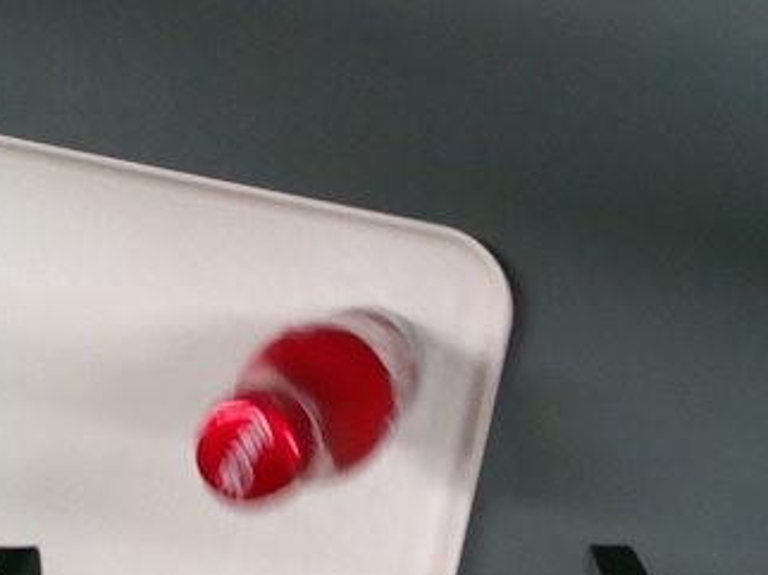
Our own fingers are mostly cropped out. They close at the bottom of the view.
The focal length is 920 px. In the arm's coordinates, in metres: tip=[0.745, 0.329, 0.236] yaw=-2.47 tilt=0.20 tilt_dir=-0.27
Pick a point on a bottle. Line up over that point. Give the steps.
Bottle: at (320, 392)
Going straight down, the gripper lands at: (395, 417)
Offset right in the picture ≈ -0.019 m
Offset up in the picture ≈ 0.014 m
Picture right, in the arm's axes = (cos(yaw), sin(yaw)) = (cos(-2.47), sin(-2.47)) = (-0.783, -0.622)
Picture up, in the arm's axes = (-sin(yaw), cos(yaw)) = (0.622, -0.783)
Move = offset right * picture right + offset up * picture up = -0.019 * (-0.783, -0.622) + 0.014 * (0.622, -0.783) = (0.024, 0.001) m
Target = tip + move = (0.745, 0.329) + (0.024, 0.001) = (0.769, 0.330) m
Distance to move = sqrt(0.024^2 + 0.001^2) = 0.024 m
Lined up to begin with (within 0.02 m)? 0.024 >= 0.02, so no
